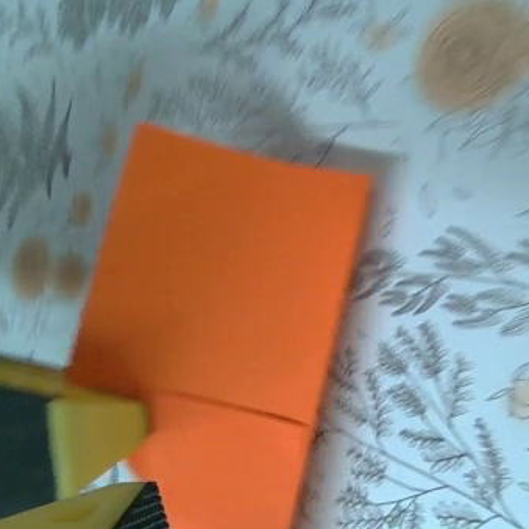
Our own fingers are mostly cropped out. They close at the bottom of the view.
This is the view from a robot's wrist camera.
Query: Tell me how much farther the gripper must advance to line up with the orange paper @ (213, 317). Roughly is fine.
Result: 14 cm
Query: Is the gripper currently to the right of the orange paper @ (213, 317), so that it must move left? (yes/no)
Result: yes
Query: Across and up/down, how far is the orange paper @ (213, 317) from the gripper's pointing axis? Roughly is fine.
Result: left: 6 cm, down: 5 cm
